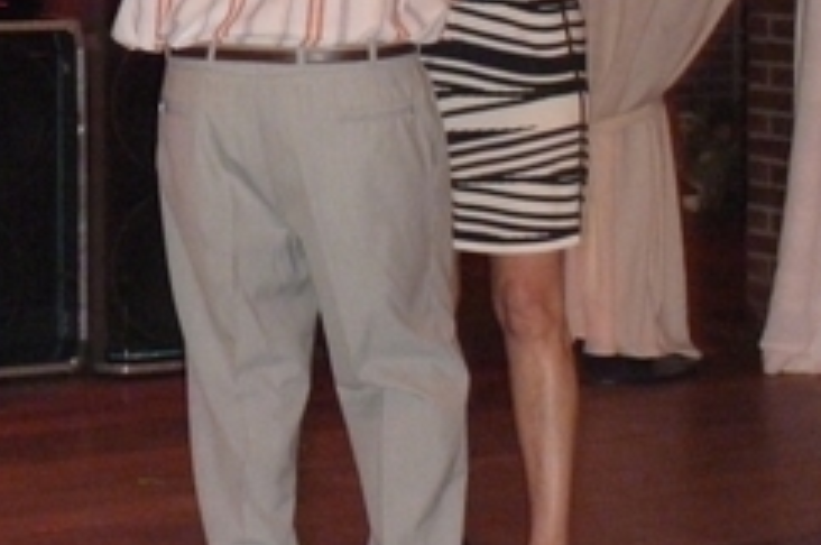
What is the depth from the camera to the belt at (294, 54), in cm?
365.0
